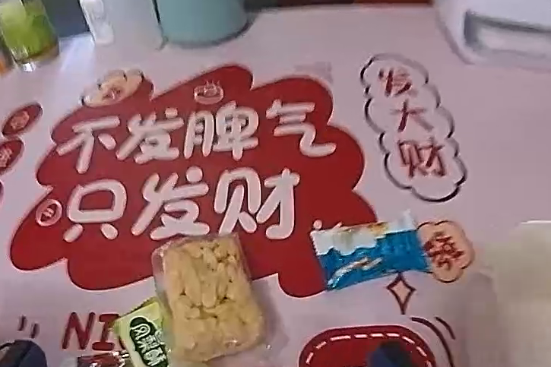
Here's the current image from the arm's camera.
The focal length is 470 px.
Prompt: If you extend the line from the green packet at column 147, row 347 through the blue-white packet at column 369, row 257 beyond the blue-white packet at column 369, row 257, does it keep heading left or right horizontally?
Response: right

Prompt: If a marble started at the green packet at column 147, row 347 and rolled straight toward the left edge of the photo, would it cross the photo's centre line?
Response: no

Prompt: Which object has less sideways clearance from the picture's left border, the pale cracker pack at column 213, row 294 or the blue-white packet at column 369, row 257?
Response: the pale cracker pack

